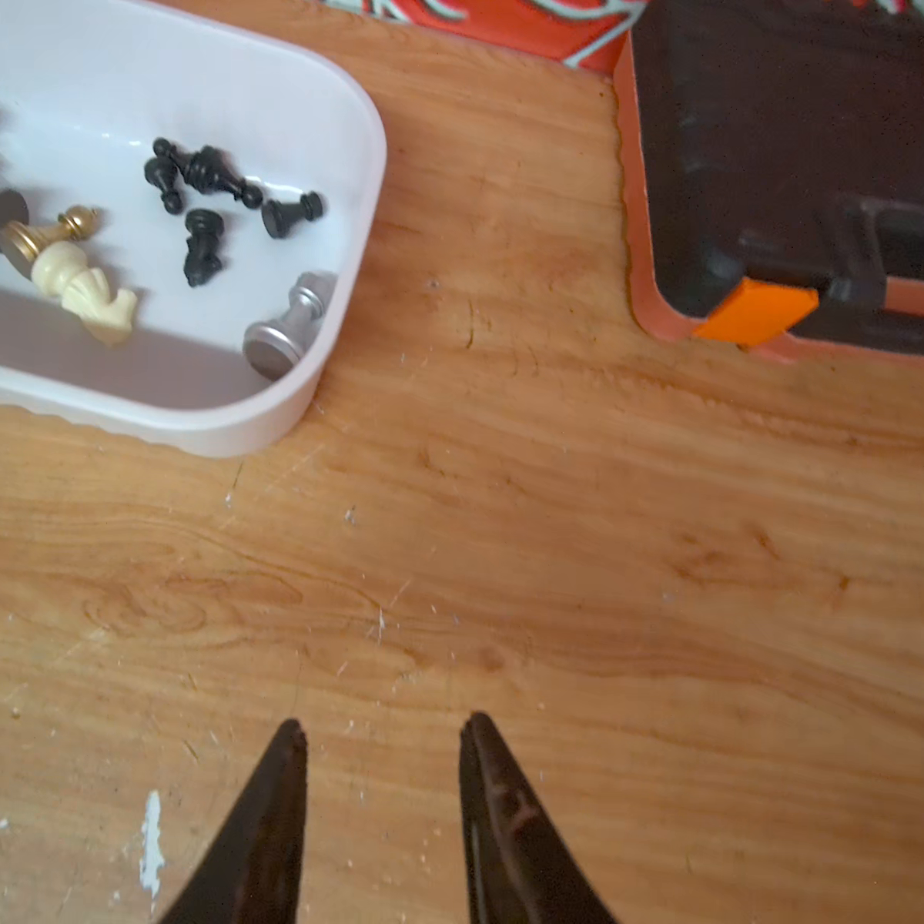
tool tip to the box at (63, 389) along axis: 3.4 in
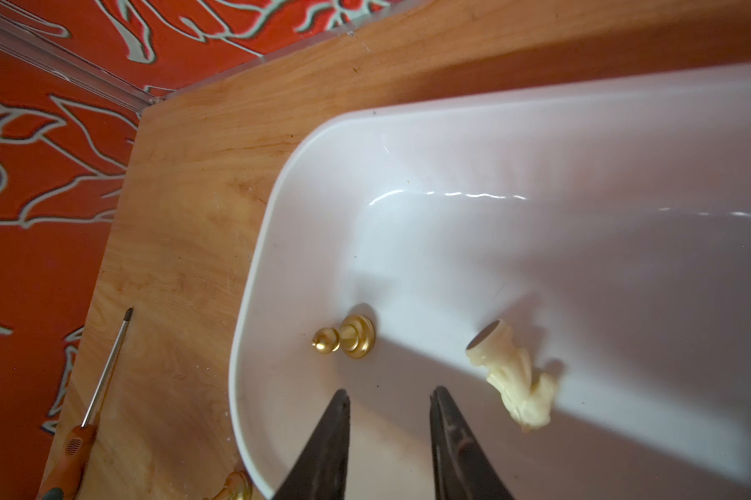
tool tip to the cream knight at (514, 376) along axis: 0.9 in
